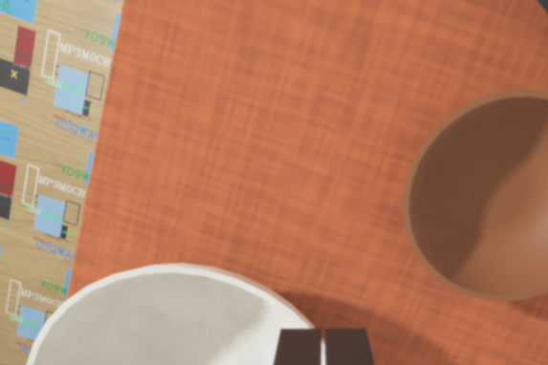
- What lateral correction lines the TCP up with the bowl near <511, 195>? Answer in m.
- 0.10 m to the right.
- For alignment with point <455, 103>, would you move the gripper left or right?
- Right.
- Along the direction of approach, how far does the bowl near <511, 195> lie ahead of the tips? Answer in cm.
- Approximately 10 cm.
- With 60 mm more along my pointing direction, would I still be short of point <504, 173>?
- Yes.
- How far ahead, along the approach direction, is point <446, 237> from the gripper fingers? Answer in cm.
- Approximately 10 cm.
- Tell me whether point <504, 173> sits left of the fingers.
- No.
